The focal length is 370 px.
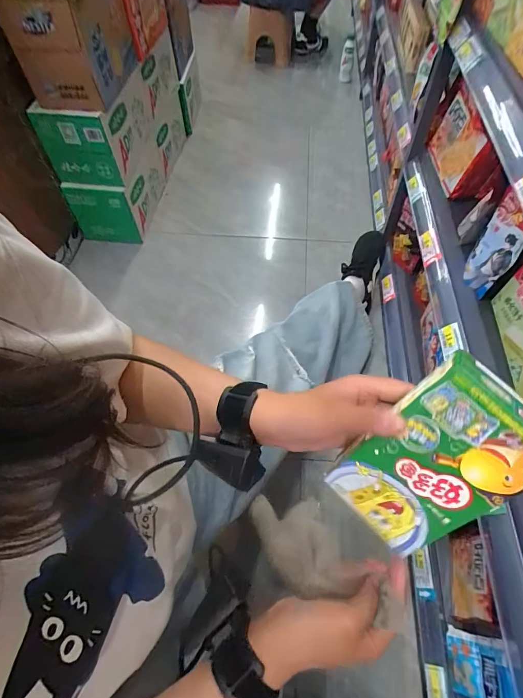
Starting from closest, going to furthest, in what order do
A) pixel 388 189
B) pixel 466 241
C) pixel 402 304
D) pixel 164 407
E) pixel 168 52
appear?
1. pixel 164 407
2. pixel 466 241
3. pixel 402 304
4. pixel 388 189
5. pixel 168 52

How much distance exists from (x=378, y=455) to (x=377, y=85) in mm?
1975

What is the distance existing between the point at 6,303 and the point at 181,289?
1053 mm

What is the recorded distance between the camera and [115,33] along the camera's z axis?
3.738 feet

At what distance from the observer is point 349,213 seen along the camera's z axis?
1.408m

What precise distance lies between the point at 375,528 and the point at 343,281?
0.821m

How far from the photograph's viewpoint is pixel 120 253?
1329mm

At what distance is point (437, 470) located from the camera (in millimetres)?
259

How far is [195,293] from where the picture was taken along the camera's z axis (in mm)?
1262

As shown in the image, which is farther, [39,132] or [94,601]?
[39,132]

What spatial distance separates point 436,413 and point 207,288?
1.114m

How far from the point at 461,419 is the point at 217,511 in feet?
1.343

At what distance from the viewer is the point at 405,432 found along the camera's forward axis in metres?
0.262

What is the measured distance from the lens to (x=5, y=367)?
23.1 centimetres

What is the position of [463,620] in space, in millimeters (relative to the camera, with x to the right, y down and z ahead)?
(351, 473, 610)

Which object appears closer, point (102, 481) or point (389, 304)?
point (102, 481)

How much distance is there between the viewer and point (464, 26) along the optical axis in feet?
2.260

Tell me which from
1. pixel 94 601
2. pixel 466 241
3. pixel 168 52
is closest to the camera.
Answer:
pixel 94 601

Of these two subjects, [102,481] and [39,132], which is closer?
[102,481]

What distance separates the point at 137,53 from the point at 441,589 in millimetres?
1678

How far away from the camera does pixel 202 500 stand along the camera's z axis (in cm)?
52.8

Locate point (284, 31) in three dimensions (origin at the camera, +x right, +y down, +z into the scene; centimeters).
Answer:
(13.9, -182.9, 218.4)

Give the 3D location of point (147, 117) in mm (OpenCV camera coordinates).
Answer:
(-414, -847, 1397)
